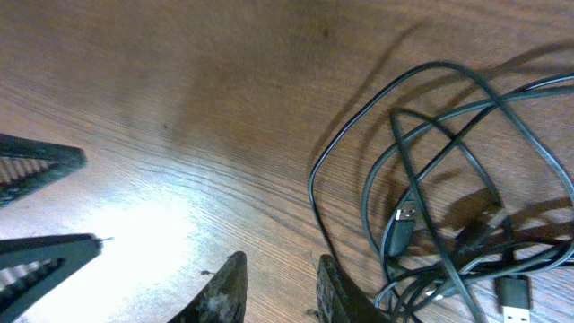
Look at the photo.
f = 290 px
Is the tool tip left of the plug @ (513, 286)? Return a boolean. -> true
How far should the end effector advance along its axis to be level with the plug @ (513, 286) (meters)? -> 0.047
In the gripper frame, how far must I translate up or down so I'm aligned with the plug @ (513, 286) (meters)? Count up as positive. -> -0.061
